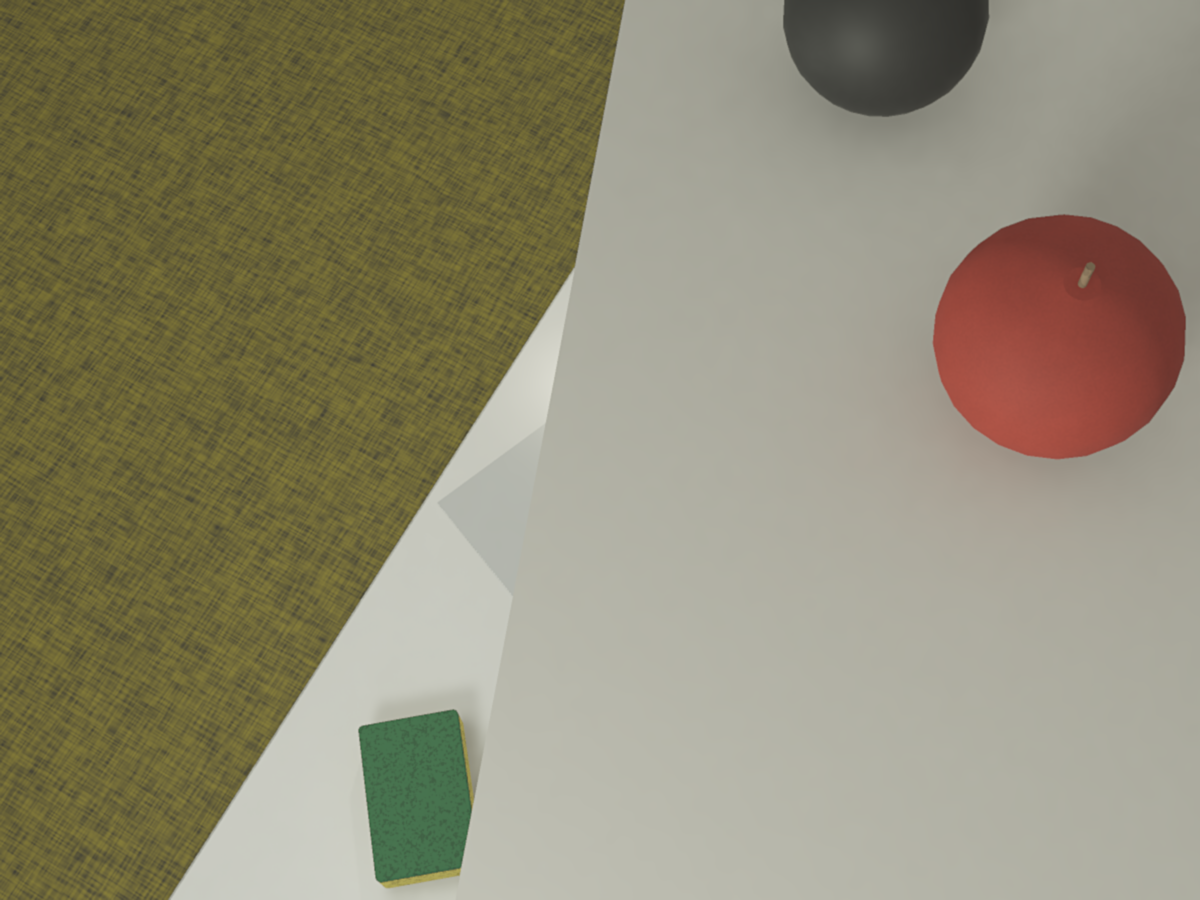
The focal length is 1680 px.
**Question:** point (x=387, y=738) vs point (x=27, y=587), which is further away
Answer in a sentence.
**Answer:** In this photo, of point (x=387, y=738) and point (x=27, y=587), the more distant one is point (x=27, y=587).

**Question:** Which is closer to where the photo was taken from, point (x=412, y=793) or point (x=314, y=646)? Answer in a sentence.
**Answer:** Of point (x=412, y=793) and point (x=314, y=646), nearest the camera position is point (x=412, y=793).

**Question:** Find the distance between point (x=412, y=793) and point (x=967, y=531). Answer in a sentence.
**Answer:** The direct distance between point (x=412, y=793) and point (x=967, y=531) works out to 28.2 inches.

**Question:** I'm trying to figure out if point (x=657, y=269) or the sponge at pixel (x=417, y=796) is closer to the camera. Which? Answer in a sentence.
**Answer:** Weighing point (x=657, y=269) against the sponge at pixel (x=417, y=796) for camera distance, the nearer is point (x=657, y=269).

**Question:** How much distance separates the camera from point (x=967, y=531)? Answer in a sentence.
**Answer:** Point (x=967, y=531) lies at roughly 20.3 inches from the camera.

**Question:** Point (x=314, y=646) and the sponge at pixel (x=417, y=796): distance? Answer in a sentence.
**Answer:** Point (x=314, y=646) and the sponge at pixel (x=417, y=796) are 29.7 inches apart.

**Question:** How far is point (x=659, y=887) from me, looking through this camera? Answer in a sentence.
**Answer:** Relative to the camera, point (x=659, y=887) sits at a depth of 18.9 inches.

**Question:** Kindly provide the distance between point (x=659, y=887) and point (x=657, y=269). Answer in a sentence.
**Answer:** distance from point (x=659, y=887) to point (x=657, y=269) is roughly 7.9 inches

